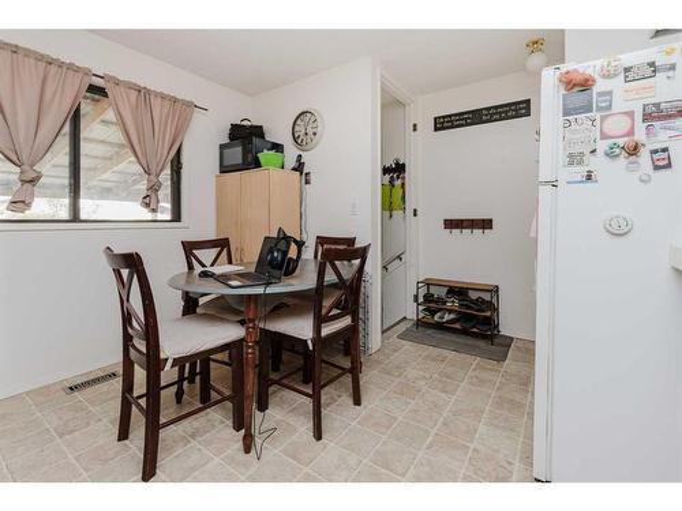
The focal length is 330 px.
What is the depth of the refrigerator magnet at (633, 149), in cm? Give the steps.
Endpoints: (621, 146), (643, 146)
Actual size ≈ 7.6 cm
Apparent size = 643 − 621 = 22 px
Distance from the camera = focal length × actual size ÷ apparent size = 330 × 7.6 ÷ 22 = 114.0 cm
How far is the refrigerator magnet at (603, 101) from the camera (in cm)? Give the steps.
Endpoints: (604, 90), (604, 112)
Actual size ≈ 7.6 cm
Apparent size = 112 − 90 = 22 px
Distance from the camera = focal length × actual size ÷ apparent size = 330 × 7.6 ÷ 22 = 114.0 cm
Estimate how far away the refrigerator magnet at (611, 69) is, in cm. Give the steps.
Endpoints: (599, 68), (622, 68)
Actual size ≈ 8.1 cm
Apparent size = 622 − 599 = 23 px
Distance from the camera = focal length × actual size ÷ apparent size = 330 × 8.1 ÷ 23 = 116.2 cm
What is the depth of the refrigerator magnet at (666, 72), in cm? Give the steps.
Endpoints: (656, 71), (676, 71)
Actual size ≈ 6.6 cm
Apparent size = 676 − 656 = 20 px
Distance from the camera = focal length × actual size ÷ apparent size = 330 × 6.6 ÷ 20 = 108.9 cm
